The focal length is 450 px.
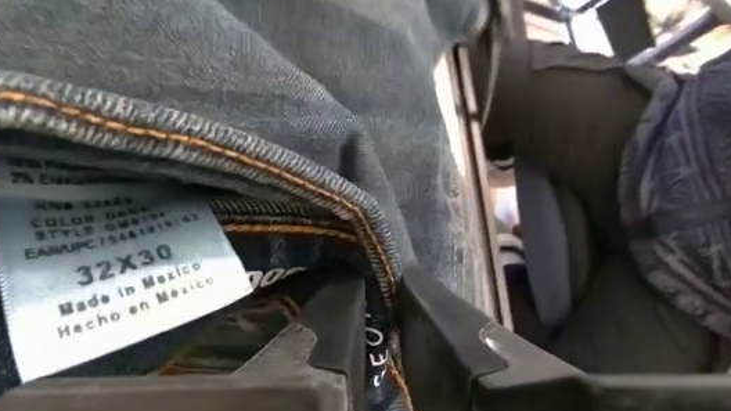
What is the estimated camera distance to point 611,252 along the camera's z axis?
2.424 feet

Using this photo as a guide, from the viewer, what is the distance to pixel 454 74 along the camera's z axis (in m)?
0.272

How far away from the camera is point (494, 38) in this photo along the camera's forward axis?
27.8cm

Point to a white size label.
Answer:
(114, 274)

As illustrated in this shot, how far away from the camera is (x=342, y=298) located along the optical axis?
8.4 cm

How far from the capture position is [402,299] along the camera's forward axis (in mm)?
97

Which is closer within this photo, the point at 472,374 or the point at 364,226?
the point at 472,374

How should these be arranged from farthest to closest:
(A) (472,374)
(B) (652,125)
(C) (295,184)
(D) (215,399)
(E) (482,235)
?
(B) (652,125) > (E) (482,235) > (C) (295,184) > (A) (472,374) > (D) (215,399)

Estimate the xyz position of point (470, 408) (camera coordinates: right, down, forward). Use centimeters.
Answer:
(1.5, 2.9, 6.4)

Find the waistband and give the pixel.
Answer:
[169, 136]

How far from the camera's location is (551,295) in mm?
754

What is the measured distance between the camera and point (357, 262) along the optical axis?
106 millimetres

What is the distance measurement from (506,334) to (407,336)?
2.8 cm

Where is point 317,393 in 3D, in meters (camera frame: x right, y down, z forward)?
(-0.004, 0.015, 0.036)

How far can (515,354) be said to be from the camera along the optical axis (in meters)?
0.065

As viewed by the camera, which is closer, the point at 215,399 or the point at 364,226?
the point at 215,399

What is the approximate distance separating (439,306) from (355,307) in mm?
15
